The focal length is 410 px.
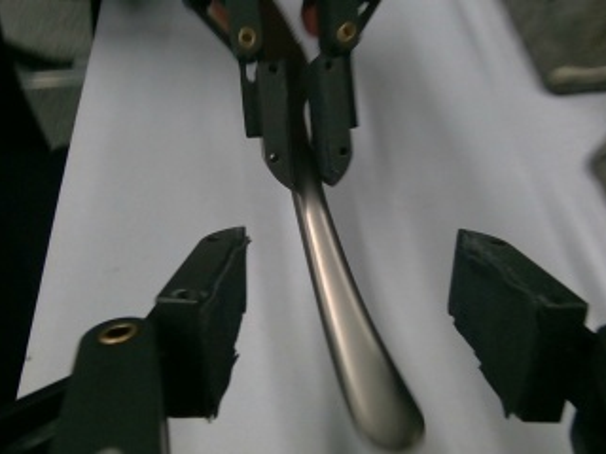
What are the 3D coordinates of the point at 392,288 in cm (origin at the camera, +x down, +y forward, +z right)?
(2.6, 17.4, 3.8)

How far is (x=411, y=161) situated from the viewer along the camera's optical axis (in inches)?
8.10

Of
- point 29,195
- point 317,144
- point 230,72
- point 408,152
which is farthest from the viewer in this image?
point 29,195

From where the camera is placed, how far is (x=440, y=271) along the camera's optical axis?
177 millimetres

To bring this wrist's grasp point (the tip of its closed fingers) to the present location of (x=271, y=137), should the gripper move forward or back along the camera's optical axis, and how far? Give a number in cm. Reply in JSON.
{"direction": "forward", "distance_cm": 2.1}

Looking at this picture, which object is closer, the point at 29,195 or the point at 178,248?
the point at 178,248

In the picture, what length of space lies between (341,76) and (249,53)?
0.103 ft

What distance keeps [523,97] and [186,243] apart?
196 mm

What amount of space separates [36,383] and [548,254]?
0.217 m

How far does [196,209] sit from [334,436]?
114 mm

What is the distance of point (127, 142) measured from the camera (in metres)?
0.215

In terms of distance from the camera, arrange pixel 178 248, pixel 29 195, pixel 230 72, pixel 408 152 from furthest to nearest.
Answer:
pixel 29 195 → pixel 230 72 → pixel 408 152 → pixel 178 248

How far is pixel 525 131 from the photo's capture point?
8.42 inches

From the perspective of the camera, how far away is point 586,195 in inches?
7.63

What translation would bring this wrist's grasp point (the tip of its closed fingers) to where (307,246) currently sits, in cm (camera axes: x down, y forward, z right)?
(0.0, 2.7, -0.9)

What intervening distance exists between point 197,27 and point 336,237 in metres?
0.190

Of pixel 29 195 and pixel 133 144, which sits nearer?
pixel 133 144

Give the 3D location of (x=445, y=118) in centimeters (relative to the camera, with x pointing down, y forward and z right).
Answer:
(-5.8, 21.9, 7.6)

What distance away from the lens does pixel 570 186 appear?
19.7cm

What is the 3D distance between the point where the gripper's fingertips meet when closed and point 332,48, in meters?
0.070

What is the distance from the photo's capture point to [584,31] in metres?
0.194

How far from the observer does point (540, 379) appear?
0.071 metres

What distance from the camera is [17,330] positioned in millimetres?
221

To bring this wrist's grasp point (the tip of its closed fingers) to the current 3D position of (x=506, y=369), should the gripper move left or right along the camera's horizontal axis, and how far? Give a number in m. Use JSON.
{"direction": "right", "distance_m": 0.029}

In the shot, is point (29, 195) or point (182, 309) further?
point (29, 195)

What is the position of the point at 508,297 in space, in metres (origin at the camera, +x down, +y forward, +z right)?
(0.014, 0.078, 0.039)

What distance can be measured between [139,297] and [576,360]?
157mm
